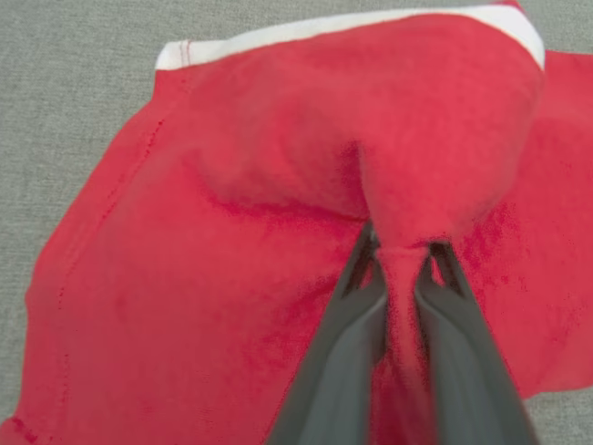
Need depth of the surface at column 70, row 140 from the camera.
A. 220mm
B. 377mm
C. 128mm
A. 220mm
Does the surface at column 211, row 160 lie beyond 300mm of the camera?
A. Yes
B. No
B. No
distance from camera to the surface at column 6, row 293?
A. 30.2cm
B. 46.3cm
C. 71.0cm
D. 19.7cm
D. 19.7cm
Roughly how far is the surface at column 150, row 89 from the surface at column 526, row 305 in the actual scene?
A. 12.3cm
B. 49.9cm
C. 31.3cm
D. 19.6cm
D. 19.6cm
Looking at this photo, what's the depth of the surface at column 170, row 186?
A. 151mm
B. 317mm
A. 151mm
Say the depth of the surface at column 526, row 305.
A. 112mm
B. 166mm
B. 166mm
